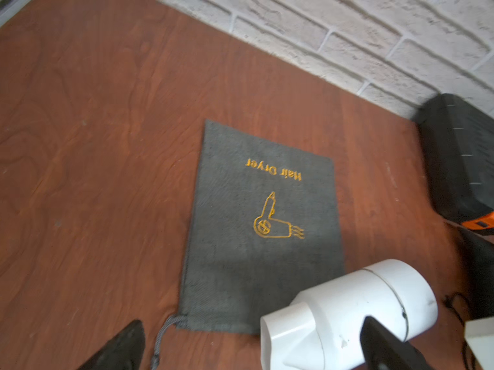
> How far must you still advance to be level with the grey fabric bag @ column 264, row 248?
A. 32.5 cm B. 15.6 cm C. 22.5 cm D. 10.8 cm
B.
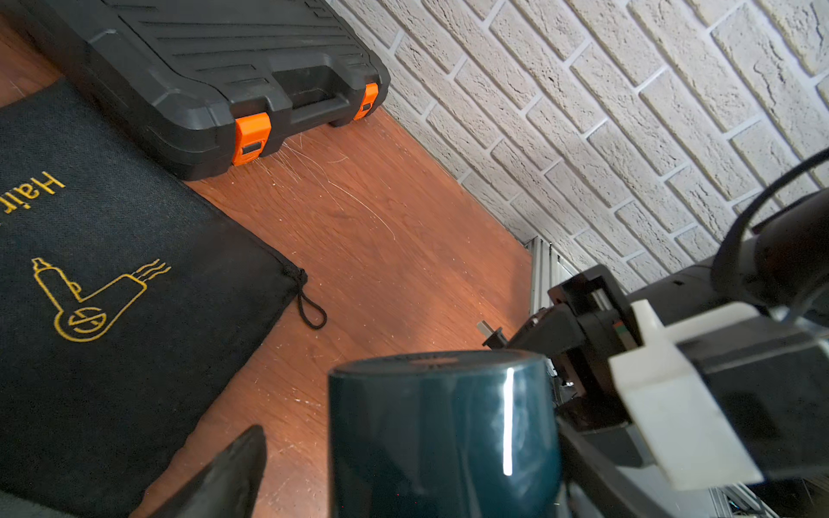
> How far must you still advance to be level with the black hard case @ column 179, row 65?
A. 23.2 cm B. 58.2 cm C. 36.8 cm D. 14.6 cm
A.
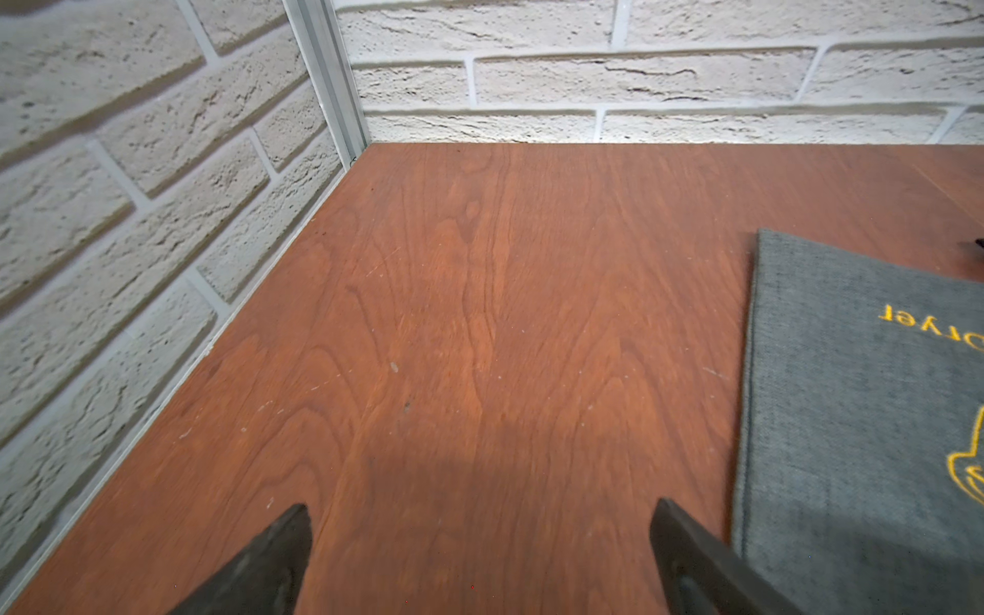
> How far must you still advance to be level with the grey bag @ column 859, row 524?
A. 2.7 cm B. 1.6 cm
A.
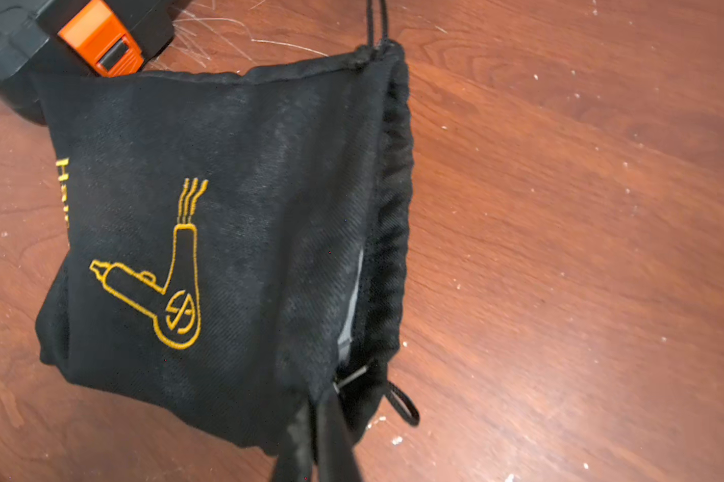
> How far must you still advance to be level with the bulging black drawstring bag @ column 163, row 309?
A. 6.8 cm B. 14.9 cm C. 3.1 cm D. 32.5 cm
A.
